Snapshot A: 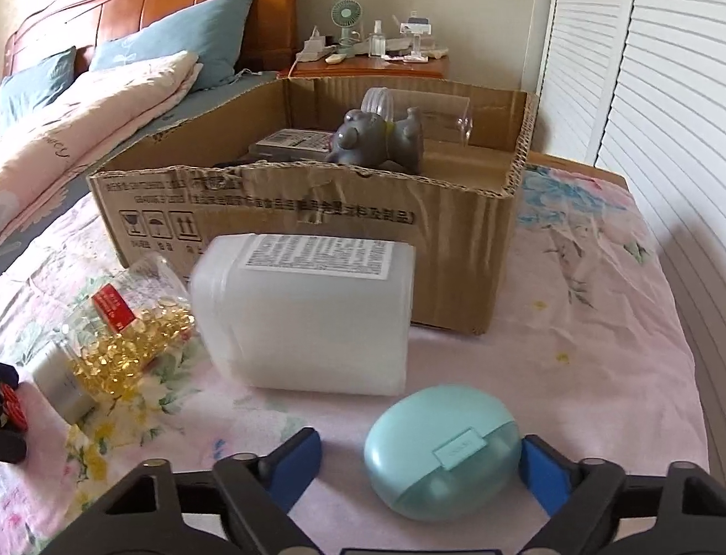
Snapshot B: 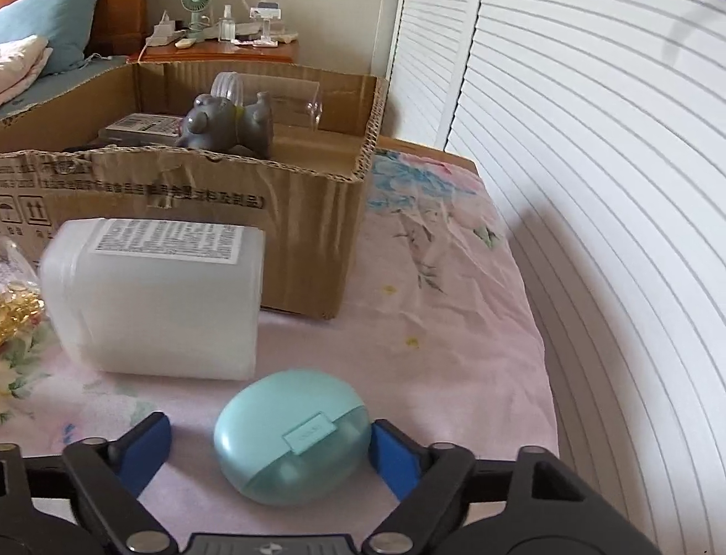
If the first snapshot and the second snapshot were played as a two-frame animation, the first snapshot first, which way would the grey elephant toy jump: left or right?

left

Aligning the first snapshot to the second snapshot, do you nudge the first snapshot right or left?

left

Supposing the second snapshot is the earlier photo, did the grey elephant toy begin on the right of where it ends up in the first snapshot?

no

